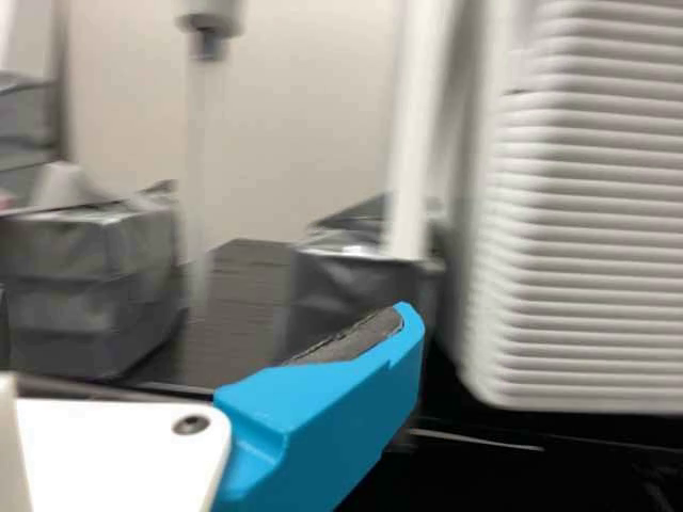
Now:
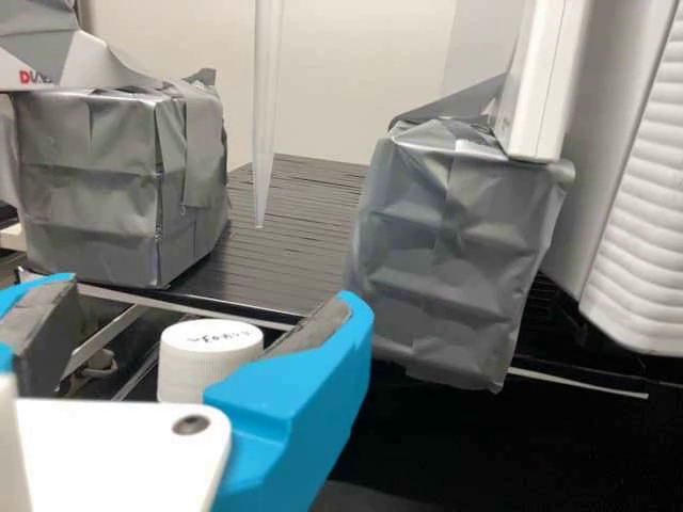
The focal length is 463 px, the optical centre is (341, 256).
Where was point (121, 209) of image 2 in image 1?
[79, 310]
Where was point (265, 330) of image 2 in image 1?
hidden
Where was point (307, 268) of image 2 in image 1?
[252, 349]
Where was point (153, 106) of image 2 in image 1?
[110, 223]
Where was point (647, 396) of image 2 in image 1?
[537, 445]
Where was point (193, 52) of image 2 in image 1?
[155, 152]
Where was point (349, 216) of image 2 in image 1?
hidden
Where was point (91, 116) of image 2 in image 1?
[57, 234]
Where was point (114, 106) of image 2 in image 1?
[77, 225]
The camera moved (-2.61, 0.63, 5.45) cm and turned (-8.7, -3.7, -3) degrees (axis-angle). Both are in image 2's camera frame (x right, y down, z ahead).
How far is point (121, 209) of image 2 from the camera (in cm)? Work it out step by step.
Same point in image 1: (79, 310)
Lens distortion: small
Without the rotation = (79, 310) rotated by (8.7, 3.7, 3) degrees = (118, 226)
Parallax in y = 226 − 209 = 17 px
Pixels from centre = 226 − 256 = -30 px
Depth = (focal length × move down − pixels from centre × move ahead) ÷ parallax = (463 × 0.63 − (-30) × 5.45) ÷ 17 = (291.69 − (-163.5)) ÷ 17 = 455.19 ÷ 17 = 26.8 cm
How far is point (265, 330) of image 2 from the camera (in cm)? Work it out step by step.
Same point in image 1: hidden, so can't triangulate
Depth ≈ 29.4 cm
